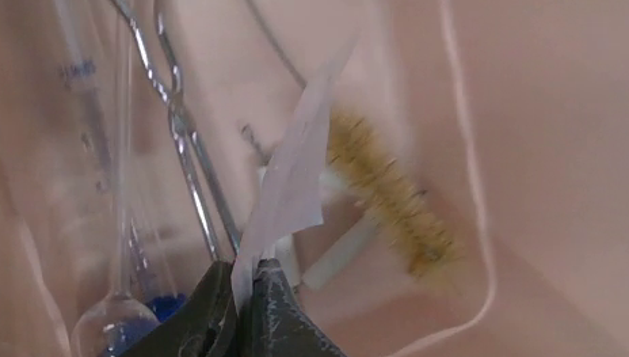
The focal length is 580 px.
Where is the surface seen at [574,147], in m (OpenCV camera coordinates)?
(0.089, -0.011, 0.205)

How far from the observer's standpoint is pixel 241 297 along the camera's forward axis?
0.113 meters

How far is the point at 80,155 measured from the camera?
233 millimetres

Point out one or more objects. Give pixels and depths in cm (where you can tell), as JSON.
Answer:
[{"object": "blue cap", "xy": [163, 308]}, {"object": "small clear bag", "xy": [290, 175]}, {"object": "pink bin", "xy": [580, 114], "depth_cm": 19.8}, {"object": "clear tube", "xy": [80, 92]}, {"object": "tan-bristled brush", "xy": [392, 207], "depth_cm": 25.9}]

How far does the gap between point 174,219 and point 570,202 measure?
6.20 inches

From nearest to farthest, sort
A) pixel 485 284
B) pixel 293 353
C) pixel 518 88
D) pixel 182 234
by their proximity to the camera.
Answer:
pixel 293 353, pixel 518 88, pixel 182 234, pixel 485 284

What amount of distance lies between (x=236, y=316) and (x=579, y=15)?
0.486 feet

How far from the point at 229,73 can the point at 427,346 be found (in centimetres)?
15.0

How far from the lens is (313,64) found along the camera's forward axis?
264mm

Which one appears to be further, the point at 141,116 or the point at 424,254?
the point at 424,254

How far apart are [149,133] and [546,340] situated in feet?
0.602

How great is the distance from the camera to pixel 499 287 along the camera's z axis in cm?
26.7

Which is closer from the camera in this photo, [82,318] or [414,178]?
[82,318]

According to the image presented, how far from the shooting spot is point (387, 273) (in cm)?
28.8

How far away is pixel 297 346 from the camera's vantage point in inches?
3.45

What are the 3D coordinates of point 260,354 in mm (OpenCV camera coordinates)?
(-8, 26, 85)

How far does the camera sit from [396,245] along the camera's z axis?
10.35 inches

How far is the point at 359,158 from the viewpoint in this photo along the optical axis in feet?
0.832
